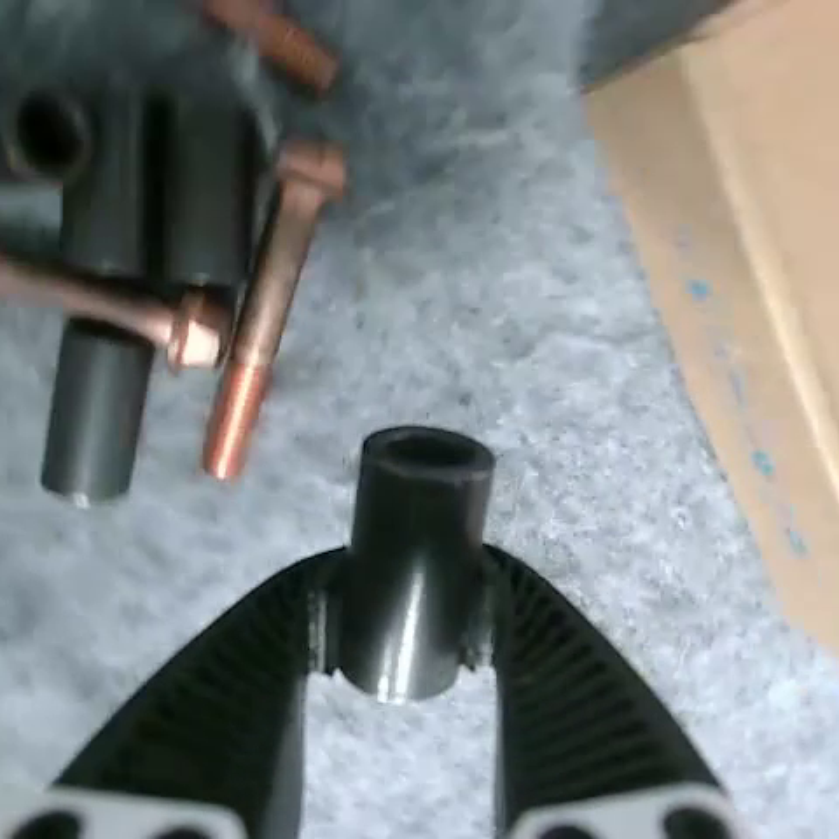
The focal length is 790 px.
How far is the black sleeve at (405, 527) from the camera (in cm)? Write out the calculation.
Actual size: about 3.9 cm
Edge pixels: (398, 703), (410, 426)
Size in the image = sqrt((410 - 398)^2 + (703 - 426)^2) = 277 px
Distance from the camera = focal length * actual size / size in the image = 790 * 3.9 / 277 = 11.1 cm
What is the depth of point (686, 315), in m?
0.174
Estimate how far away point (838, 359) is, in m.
0.205
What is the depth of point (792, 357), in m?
0.146
